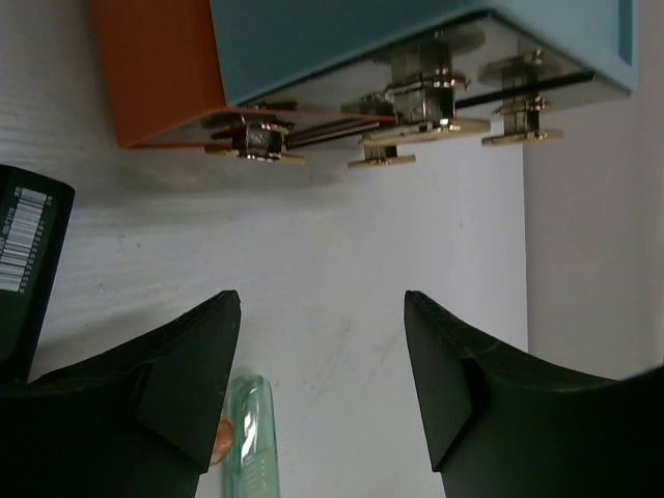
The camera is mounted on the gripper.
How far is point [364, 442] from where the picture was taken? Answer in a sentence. It's roughly 27.5 centimetres from the lens.
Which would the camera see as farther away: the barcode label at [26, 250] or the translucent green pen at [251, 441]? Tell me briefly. The translucent green pen, by depth.
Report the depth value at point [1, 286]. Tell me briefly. 12.1 centimetres from the camera.
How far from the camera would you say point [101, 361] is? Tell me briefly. 8.3 centimetres or so.
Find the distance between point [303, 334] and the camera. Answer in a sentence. Point [303, 334] sits about 23.3 centimetres away.
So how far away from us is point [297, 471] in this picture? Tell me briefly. 23.0 centimetres or so.
